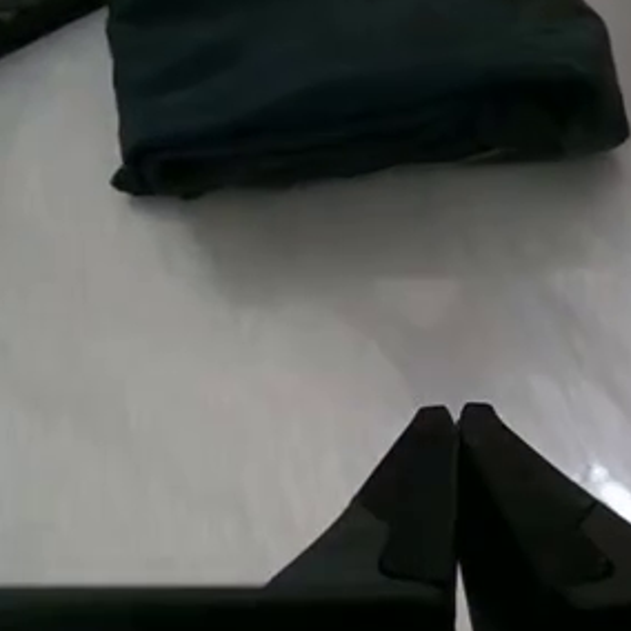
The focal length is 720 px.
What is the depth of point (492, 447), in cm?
8.8
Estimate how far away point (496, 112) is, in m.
0.362
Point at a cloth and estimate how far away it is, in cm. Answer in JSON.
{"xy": [345, 45], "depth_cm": 36.1}
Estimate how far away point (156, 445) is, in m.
0.353
